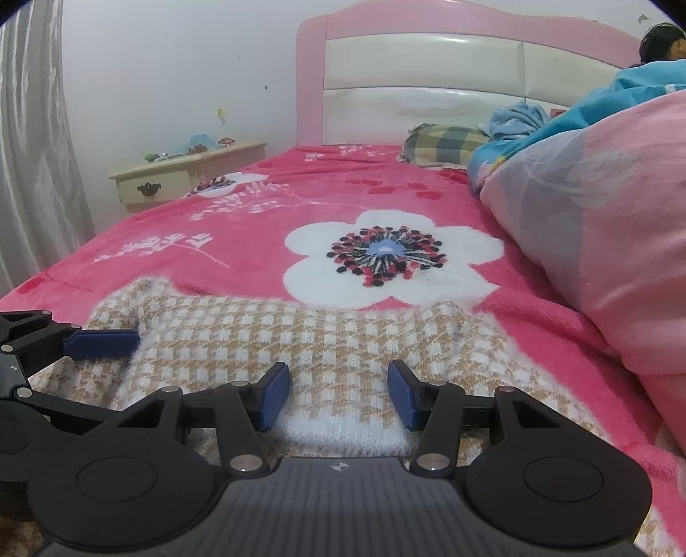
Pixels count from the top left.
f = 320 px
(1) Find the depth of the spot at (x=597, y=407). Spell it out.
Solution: Five inches.
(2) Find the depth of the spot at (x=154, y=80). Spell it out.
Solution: Thirty-eight inches.
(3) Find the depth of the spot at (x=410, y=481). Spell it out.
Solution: Two inches.
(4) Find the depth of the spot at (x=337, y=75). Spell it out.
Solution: Thirty-four inches.
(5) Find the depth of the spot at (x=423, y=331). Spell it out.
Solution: Six inches.
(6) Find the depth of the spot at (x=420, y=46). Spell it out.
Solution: Twenty-nine inches.
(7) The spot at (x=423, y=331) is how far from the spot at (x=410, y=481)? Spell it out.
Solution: Four inches.
